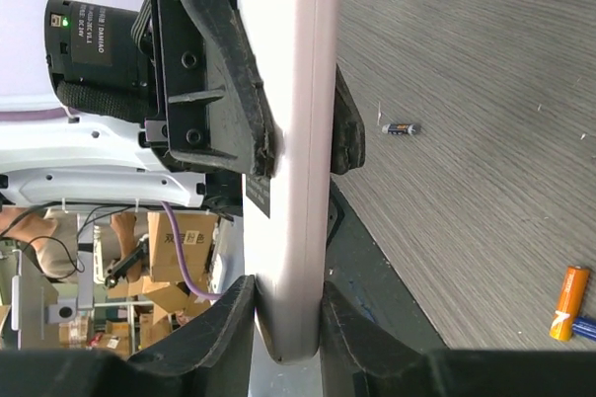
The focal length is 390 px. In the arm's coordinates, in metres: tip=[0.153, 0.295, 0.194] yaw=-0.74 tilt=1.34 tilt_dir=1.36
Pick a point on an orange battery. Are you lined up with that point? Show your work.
Orange battery: at (567, 301)
Going straight down, the gripper lands at: (558, 285)
Offset right in the picture ≈ 0.005 m
Offset up in the picture ≈ -0.009 m
Picture right, in the arm's axes = (cos(yaw), sin(yaw)) = (cos(-0.74), sin(-0.74)) = (0.738, -0.674)
Picture up, in the arm's axes = (-sin(yaw), cos(yaw)) = (0.674, 0.738)
Move = offset right · picture right + offset up · picture up = 0.005 · (0.738, -0.674) + (-0.009) · (0.674, 0.738) = (-0.002, -0.010) m
Goal = tip + move = (0.153, 0.295) + (-0.002, -0.010) = (0.151, 0.285) m
Distance to move = √((-0.002)² + (-0.010)²) = 0.010 m
Lined up (within 0.02 m)? 0.010 < 0.02, so yes
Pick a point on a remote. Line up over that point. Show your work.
Remote: at (297, 178)
Going straight down, the gripper lands at: (558, 285)
Offset right in the picture ≈ 0.053 m (measured in the arm's xy plane; from this camera angle, the point appears left of the landing spot)
Offset up in the picture ≈ 0.025 m
Picture right, in the arm's axes = (cos(yaw), sin(yaw)) = (cos(-0.74), sin(-0.74)) = (0.738, -0.674)
Picture up, in the arm's axes = (-sin(yaw), cos(yaw)) = (0.674, 0.738)
Move = offset right · picture right + offset up · picture up = 0.053 · (0.738, -0.674) + 0.025 · (0.674, 0.738) = (0.056, -0.017) m
Goal = tip + move = (0.153, 0.295) + (0.056, -0.017) = (0.209, 0.278) m
Distance to move = √(0.056² + (-0.017)²) = 0.059 m
Lined up before the move (within 0.02 m)? 0.059 ≥ 0.02, so no
